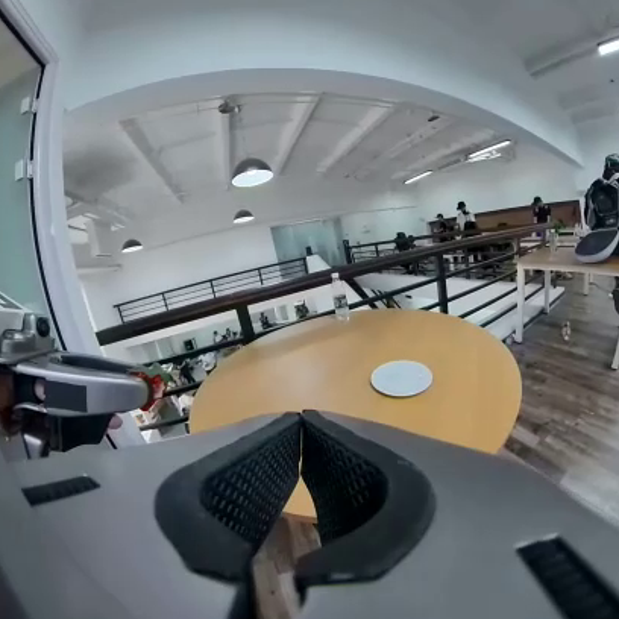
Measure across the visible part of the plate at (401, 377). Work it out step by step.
Physical span ≈ 16.0 cm
Edge pixels: (370, 378), (433, 378)
Apparent span = 433 - 370 = 63 px
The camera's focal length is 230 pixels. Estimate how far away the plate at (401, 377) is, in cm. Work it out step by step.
Depth = focal length * physical span / apparent span = 230 * 16.0 / 63 = 58.4 cm
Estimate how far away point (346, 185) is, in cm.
703.7
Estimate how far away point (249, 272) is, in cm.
677.1
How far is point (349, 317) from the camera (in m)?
1.133
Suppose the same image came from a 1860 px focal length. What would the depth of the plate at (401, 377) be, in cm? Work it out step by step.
Depth = focal length * physical span / apparent span = 1860 * 16.0 / 63 = 472.4 cm
